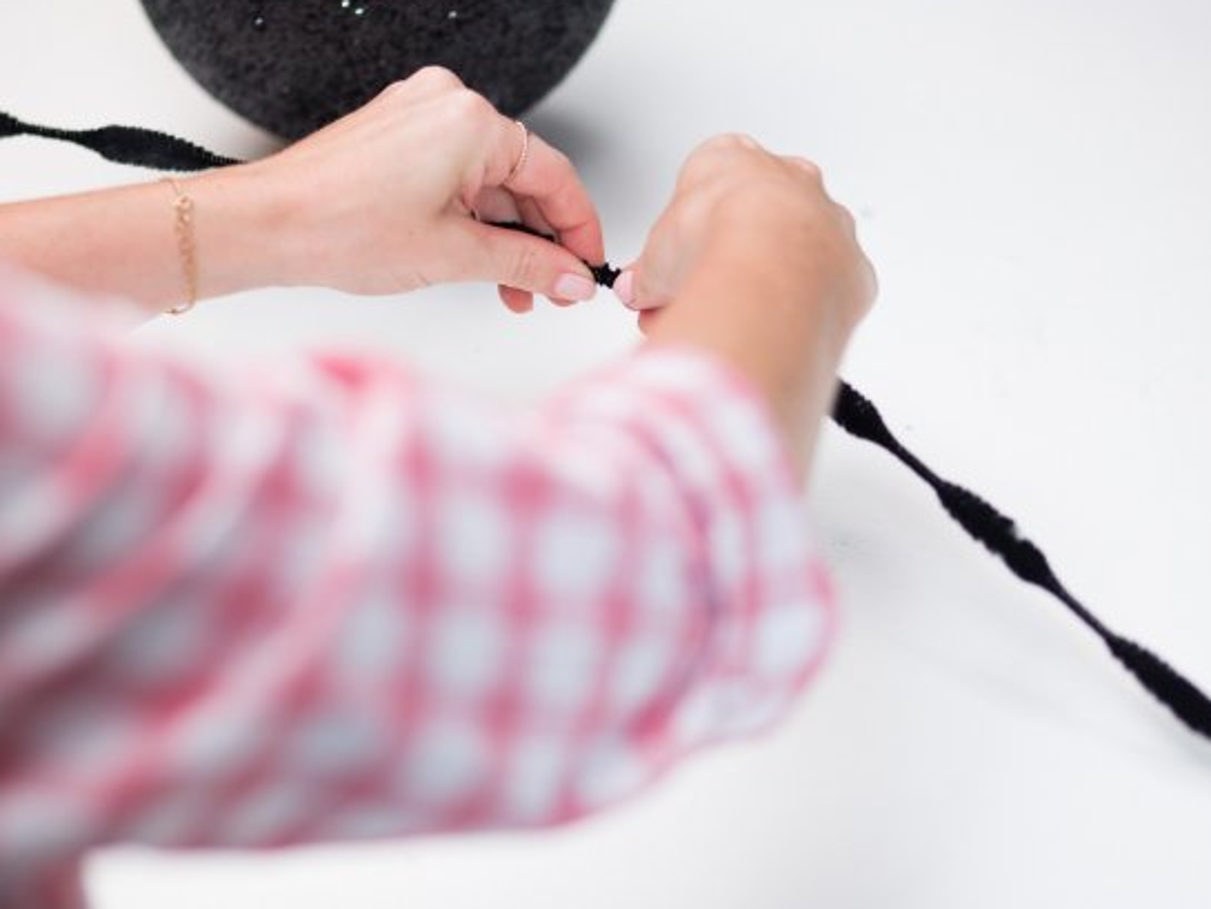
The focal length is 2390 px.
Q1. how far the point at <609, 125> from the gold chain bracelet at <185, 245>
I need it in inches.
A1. about 12.2 in

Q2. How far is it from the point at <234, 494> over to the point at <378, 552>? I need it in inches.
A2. about 1.6 in

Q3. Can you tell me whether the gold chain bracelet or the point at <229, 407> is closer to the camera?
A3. the point at <229, 407>

